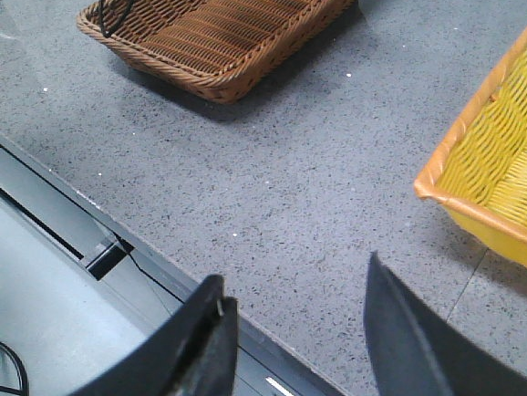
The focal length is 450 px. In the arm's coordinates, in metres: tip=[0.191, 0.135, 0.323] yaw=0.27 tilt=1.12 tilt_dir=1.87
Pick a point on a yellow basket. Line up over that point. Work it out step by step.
Yellow basket: at (505, 169)
Where the gripper would land: below the image
Offset right in the image ≈ 0.164 m
Offset up in the image ≈ 0.212 m
Image right, in the arm's axes = (cos(yaw), sin(yaw)) = (cos(0.27), sin(0.27)) = (0.964, 0.267)
Image up, in the arm's axes = (-sin(yaw), cos(yaw)) = (-0.267, 0.964)
Move = offset right × image right + offset up × image up = 0.164 × (0.964, 0.267) + 0.212 × (-0.267, 0.964) = (0.101, 0.248) m
Goal = tip + move = (0.191, 0.135) + (0.101, 0.248) = (0.292, 0.383) m
Distance to move = √(0.101² + 0.248²) = 0.268 m
Lined up before the move (within 0.02 m)? 0.268 ≥ 0.02, so no
